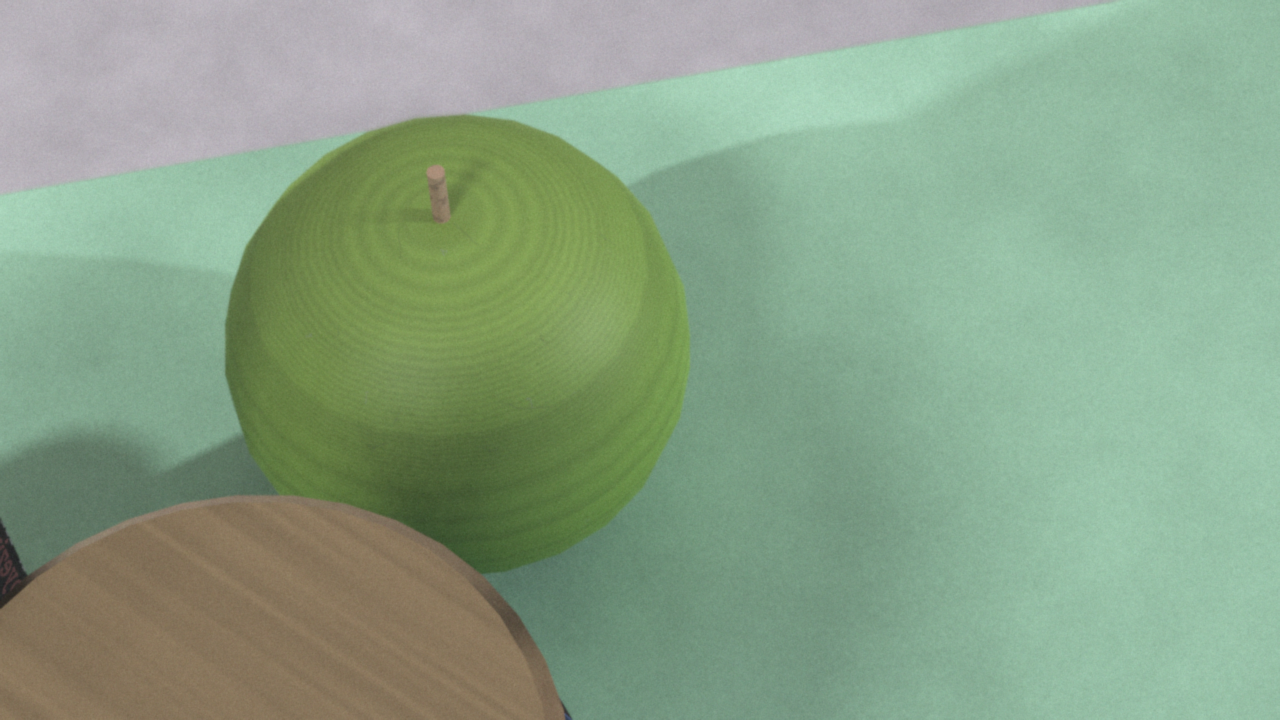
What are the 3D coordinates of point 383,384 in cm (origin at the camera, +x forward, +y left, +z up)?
(33.6, 3.6, -0.3)

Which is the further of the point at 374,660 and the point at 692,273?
the point at 692,273

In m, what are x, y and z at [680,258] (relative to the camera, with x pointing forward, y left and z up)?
(0.419, -0.007, 0.018)

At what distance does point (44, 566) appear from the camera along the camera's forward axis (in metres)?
0.241

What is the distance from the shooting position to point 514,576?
0.384m

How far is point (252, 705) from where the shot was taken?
23.0 centimetres

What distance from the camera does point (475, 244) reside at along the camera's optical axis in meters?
0.340

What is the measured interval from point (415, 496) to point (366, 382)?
0.059ft

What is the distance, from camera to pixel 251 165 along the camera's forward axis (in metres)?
0.431

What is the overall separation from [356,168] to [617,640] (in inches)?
3.34

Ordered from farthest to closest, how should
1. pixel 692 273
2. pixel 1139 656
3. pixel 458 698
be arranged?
pixel 692 273
pixel 1139 656
pixel 458 698

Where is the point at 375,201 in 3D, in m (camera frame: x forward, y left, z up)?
(0.346, 0.038, 0.023)

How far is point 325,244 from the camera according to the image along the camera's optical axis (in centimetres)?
34.4

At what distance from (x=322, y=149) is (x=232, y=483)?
70mm

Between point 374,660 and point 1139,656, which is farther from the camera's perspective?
point 1139,656

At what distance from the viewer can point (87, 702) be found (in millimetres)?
231

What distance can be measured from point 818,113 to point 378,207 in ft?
0.383

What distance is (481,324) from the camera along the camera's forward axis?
336 mm

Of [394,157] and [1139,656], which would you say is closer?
[394,157]

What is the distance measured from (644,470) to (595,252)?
0.117 feet

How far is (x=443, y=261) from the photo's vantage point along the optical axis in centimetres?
33.9

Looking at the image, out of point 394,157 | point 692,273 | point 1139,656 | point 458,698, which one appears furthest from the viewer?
point 692,273

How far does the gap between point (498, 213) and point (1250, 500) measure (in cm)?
13.4
